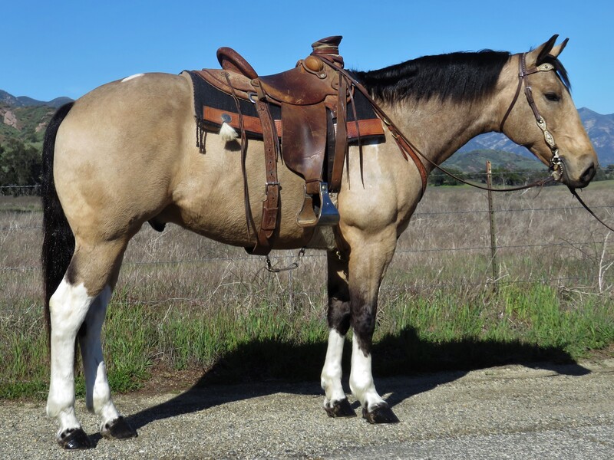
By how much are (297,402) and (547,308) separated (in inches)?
124

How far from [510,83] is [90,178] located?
2.92 metres

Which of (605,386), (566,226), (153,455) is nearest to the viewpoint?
(153,455)

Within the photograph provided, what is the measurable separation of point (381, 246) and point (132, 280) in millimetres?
3005

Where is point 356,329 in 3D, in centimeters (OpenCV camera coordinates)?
(34, 67, 403)

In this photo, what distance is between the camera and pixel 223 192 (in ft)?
11.9

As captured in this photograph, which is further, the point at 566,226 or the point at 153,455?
the point at 566,226

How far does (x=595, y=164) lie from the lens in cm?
413

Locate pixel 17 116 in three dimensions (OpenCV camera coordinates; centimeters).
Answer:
(-2662, -1047, 5469)

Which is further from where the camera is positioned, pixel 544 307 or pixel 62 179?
pixel 544 307

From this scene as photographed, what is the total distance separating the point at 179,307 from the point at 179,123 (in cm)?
251

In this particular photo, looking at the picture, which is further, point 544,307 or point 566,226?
point 566,226

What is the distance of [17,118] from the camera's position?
53.6 meters

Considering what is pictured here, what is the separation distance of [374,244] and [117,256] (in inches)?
63.6

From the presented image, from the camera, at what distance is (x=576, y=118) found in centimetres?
422

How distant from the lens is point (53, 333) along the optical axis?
3402mm

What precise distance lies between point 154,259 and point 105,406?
11.0 ft

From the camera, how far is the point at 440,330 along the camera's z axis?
586 centimetres

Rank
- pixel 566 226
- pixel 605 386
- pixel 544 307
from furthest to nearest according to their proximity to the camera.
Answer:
pixel 566 226
pixel 544 307
pixel 605 386

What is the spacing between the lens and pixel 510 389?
4676 millimetres

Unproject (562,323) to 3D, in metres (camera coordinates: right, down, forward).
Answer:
(2.57, 0.94, 6.00)

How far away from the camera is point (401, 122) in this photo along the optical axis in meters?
4.21

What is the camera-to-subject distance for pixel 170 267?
6.68 metres
